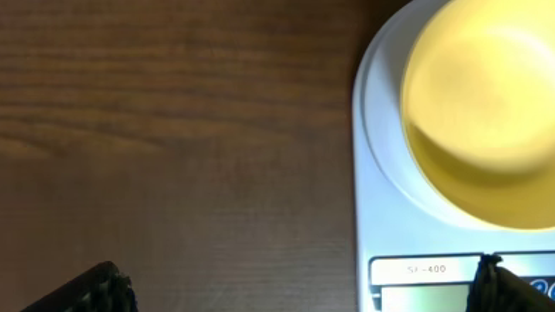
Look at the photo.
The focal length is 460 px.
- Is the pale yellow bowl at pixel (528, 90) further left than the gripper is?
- No
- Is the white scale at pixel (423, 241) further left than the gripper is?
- No
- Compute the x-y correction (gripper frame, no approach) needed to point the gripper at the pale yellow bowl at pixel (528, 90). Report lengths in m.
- It's 0.127 metres right and 0.020 metres down.
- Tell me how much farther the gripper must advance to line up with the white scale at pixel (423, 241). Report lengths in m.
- Around 0.144 metres forward.
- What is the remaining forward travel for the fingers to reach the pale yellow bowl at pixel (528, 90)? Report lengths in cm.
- Around 17.1 centimetres to go.
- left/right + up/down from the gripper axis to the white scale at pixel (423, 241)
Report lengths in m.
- Shift 0.071 metres right and 0.105 metres down.
